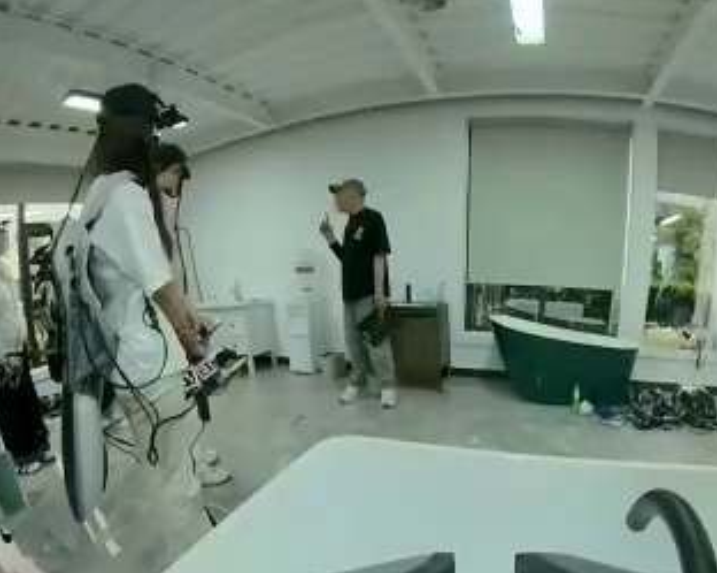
Question: Can you tell how far the surface at [258, 242] is from the camera?
(A) 8.59 m (B) 1.98 m (C) 4.13 m
Answer: (C) 4.13 m

Question: How far away does the surface at [256, 383] sit from the point where this was shot?
(A) 21.80 m (B) 11.79 m (C) 3.45 m (D) 6.38 m
Answer: (C) 3.45 m

Question: What distance is the dark green tub located at [564, 357] from the camera at?
(A) 1.17 m (B) 2.15 m
Answer: (B) 2.15 m

Question: In this picture, how far from the camera is the surface at [380, 426]?
(A) 2.19 m (B) 6.09 m (C) 3.08 m (D) 4.33 m
Answer: (A) 2.19 m

Question: How far is it from the dark green tub located at [564, 357] over to the surface at [518, 157]?
(A) 4.05 m (B) 1.95 m (C) 17.49 m (D) 8.42 m
Answer: (B) 1.95 m

Question: Depth to the surface at [196, 192], please.
(A) 4.56 m (B) 6.86 m
Answer: (A) 4.56 m

